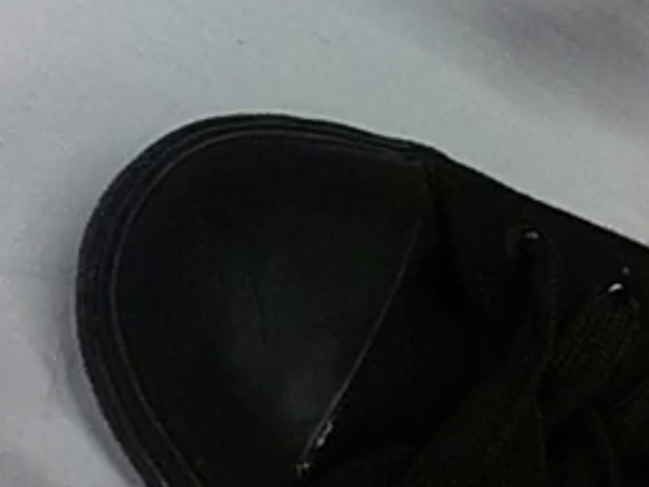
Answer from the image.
From the spot at pixel (112, 128), how far is the spot at pixel (166, 381)?
Options: 0.035 metres | 0.074 metres
Answer: 0.074 metres
From the spot at pixel (457, 59), how far is the spot at pixel (589, 186)?
Options: 0.043 metres | 0.031 metres
Answer: 0.043 metres
From the spot at pixel (105, 171), how far is the spot at pixel (505, 29)?
Options: 0.378 metres | 0.195 metres | 0.101 metres
Answer: 0.101 metres
Estimate depth: the spot at pixel (505, 29).
Options: 0.202 metres | 0.431 metres
Answer: 0.202 metres
I'm checking: the spot at pixel (105, 171) further than 0.38 metres from the camera?
Options: Yes | No
Answer: No
distance from camera to the spot at pixel (166, 381)?
Options: 0.133 metres | 0.621 metres | 0.287 metres
Answer: 0.133 metres
Roughly how much farther back than the spot at pixel (280, 277) is the spot at pixel (457, 59)?
Options: 0.118 metres | 0.063 metres
Answer: 0.063 metres
how far away is the spot at pixel (112, 128) from the camera in this shot
Options: 0.313 metres | 0.186 metres | 0.111 metres
Answer: 0.186 metres
